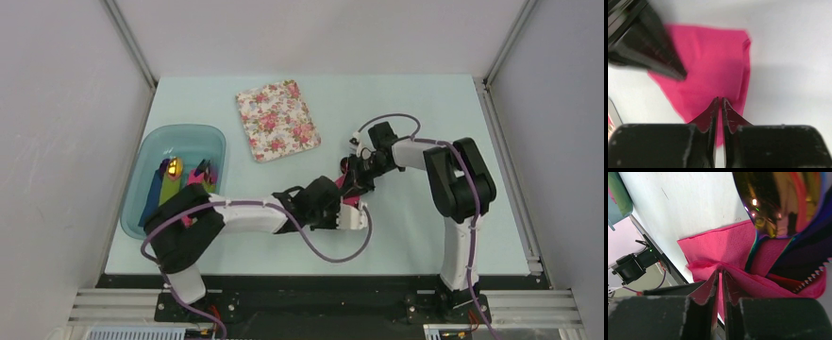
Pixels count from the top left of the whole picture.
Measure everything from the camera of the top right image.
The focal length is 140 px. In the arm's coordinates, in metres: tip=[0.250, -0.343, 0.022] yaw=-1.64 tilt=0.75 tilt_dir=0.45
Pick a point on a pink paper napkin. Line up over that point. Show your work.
Pink paper napkin: pixel (713, 66)
Where the gripper would land: (722, 99)
Error right in the image ≈ -0.011 m
Error up in the image ≈ 0.036 m
Image right, in the arm's axes = (cos(yaw), sin(yaw)) = (cos(-1.64), sin(-1.64)) = (-0.069, -0.998)
Image up, in the arm's axes = (-sin(yaw), cos(yaw)) = (0.998, -0.069)
Move = error right * image right + error up * image up = -0.011 * (-0.069, -0.998) + 0.036 * (0.998, -0.069) = (0.037, 0.008) m
Target = tip + move = (0.250, -0.343) + (0.037, 0.008) = (0.287, -0.335) m
Length of the move = sqrt(0.037^2 + 0.008^2) = 0.038 m
Lined up to begin with (within 0.02 m)? 0.038 >= 0.02, so no
